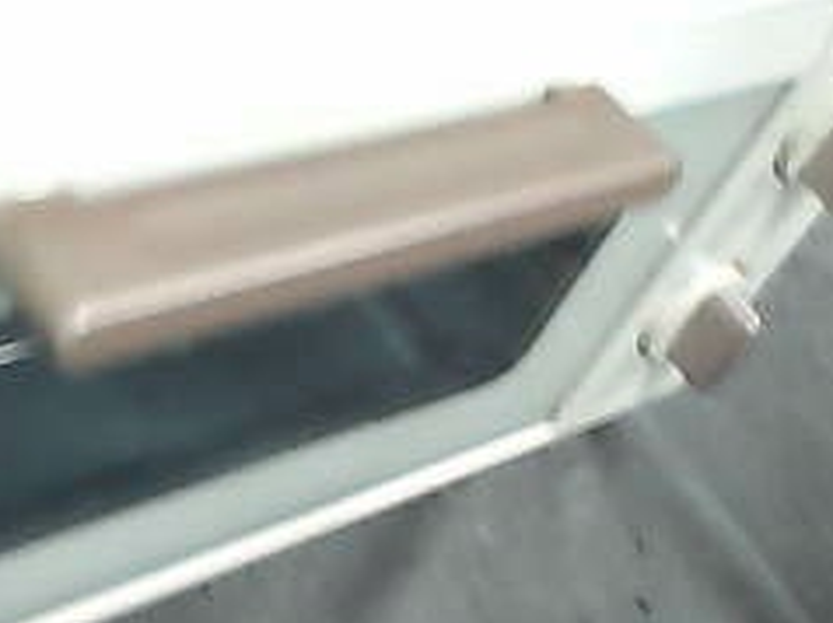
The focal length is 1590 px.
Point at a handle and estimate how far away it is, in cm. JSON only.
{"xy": [316, 225], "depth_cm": 25.8}
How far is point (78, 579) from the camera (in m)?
0.376
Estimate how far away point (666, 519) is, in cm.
51.9
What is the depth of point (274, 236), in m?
0.253
